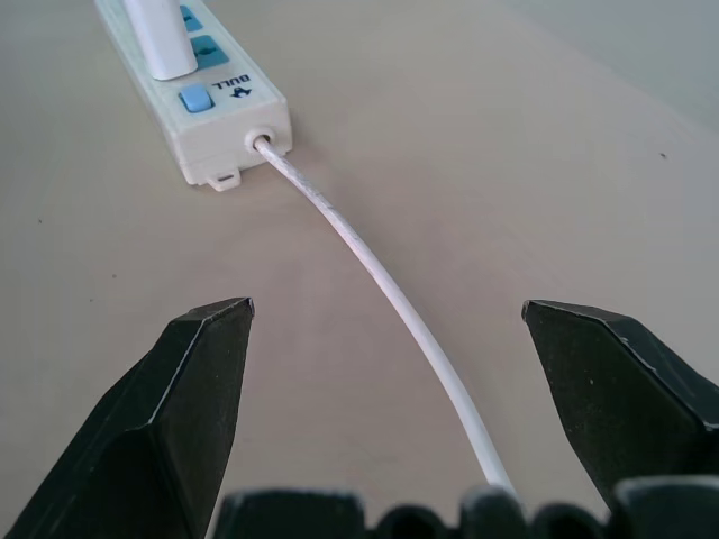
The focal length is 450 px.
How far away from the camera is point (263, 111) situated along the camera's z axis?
0.705 ft

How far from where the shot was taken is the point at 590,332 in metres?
0.08

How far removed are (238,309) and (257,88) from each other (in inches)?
6.35

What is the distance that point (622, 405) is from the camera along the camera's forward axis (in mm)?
69

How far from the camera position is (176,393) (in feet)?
0.21

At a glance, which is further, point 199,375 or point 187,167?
point 187,167

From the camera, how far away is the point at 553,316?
0.300ft

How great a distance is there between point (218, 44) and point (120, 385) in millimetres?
231

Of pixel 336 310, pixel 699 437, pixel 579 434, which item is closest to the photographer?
pixel 699 437

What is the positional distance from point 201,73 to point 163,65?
1.9cm

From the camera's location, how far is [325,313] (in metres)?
0.18

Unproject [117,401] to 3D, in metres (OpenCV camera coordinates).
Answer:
(-0.033, 0.018, 0.061)

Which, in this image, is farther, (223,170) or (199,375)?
(223,170)

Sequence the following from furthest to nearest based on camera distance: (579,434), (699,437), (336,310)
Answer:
1. (336,310)
2. (579,434)
3. (699,437)

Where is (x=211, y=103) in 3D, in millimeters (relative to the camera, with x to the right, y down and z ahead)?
(-67, -78, 208)

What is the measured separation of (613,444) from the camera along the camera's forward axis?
0.07 meters

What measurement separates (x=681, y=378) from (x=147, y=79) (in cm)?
24.5

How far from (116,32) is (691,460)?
31.0 cm

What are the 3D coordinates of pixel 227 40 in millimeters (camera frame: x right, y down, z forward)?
(-70, -127, 244)

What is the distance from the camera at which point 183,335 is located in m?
0.07

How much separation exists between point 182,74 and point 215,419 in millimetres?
199

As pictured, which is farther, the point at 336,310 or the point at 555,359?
the point at 336,310

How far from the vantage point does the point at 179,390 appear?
2.50 inches
